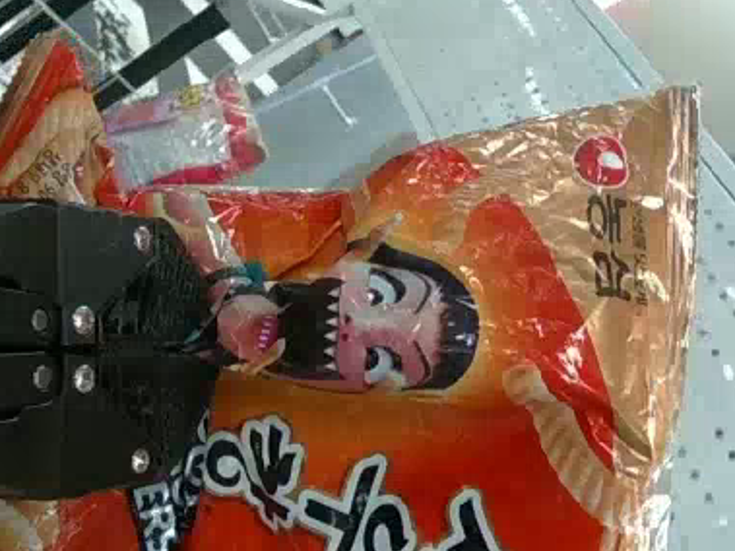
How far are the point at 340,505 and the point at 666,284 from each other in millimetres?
87

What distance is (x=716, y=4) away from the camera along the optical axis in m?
1.876

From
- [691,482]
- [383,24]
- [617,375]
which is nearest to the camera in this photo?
[617,375]

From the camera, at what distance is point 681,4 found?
6.355ft

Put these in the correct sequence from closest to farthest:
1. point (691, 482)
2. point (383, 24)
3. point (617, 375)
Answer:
1. point (617, 375)
2. point (691, 482)
3. point (383, 24)

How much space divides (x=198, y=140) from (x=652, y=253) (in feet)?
2.095

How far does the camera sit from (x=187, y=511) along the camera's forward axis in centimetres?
18.9

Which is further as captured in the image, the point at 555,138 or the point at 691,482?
the point at 691,482

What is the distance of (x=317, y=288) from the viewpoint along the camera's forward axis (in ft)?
0.536

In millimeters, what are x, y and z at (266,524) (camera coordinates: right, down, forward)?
(-24, 59, 181)

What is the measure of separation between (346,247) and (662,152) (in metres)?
0.074

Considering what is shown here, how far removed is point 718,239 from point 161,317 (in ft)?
1.426

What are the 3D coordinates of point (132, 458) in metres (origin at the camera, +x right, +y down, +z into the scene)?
(-0.044, 0.035, 0.150)

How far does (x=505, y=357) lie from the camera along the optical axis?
5.95 inches

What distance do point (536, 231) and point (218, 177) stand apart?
1.998 feet

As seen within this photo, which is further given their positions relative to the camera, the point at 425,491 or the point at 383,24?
the point at 383,24

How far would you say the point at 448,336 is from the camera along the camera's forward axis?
0.153 metres

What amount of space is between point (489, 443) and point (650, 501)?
35 millimetres

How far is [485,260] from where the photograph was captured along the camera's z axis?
15.9cm

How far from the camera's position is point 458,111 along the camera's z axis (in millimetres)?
675

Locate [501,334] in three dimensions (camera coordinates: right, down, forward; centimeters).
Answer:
(2.7, 1.2, 15.2)

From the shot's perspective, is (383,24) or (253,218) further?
(383,24)

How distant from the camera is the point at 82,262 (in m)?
0.141
